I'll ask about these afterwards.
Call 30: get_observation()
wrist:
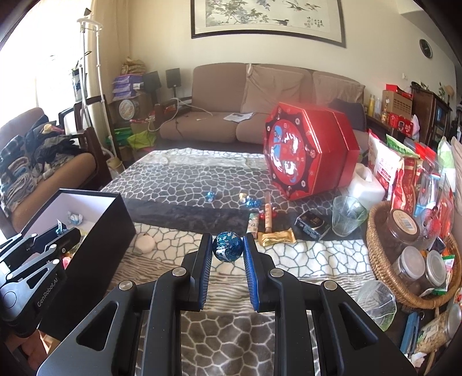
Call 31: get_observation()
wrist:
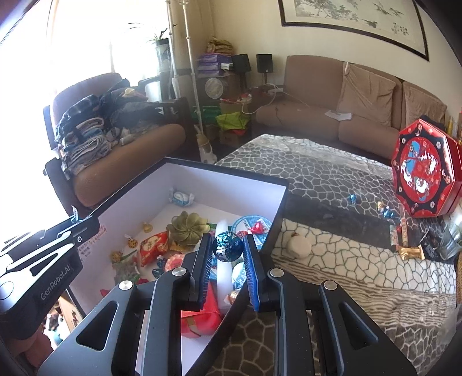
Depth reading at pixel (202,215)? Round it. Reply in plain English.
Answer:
From where the picture was taken, pixel (202,215) is about 40 centimeters away.
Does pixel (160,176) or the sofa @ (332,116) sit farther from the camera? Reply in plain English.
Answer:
In this photo, of pixel (160,176) and the sofa @ (332,116), the more distant one is the sofa @ (332,116).
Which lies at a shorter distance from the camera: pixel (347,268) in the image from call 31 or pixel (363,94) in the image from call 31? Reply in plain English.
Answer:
Of pixel (347,268) in the image from call 31 and pixel (363,94) in the image from call 31, the camera is closer to pixel (347,268) in the image from call 31.
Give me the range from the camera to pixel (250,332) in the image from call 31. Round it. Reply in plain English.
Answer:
The distance from the camera to pixel (250,332) in the image from call 31 is 19 centimeters.
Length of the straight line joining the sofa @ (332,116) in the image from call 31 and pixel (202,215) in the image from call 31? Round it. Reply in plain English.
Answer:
The real-world distance between the sofa @ (332,116) in the image from call 31 and pixel (202,215) in the image from call 31 is approximately 120 centimeters.
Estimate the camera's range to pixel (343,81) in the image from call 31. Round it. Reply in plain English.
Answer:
The depth at pixel (343,81) in the image from call 31 is 105 centimeters.
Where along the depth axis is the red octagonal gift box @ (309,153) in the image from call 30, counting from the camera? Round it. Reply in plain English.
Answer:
The depth at the red octagonal gift box @ (309,153) in the image from call 30 is 35 centimeters.
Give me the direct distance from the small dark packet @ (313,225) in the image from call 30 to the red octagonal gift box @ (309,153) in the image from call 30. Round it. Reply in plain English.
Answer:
The distance of the small dark packet @ (313,225) in the image from call 30 from the red octagonal gift box @ (309,153) in the image from call 30 is about 16 centimeters.
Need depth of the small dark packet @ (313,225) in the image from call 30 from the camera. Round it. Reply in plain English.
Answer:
The z-distance from the camera to the small dark packet @ (313,225) in the image from call 30 is 37 centimeters.
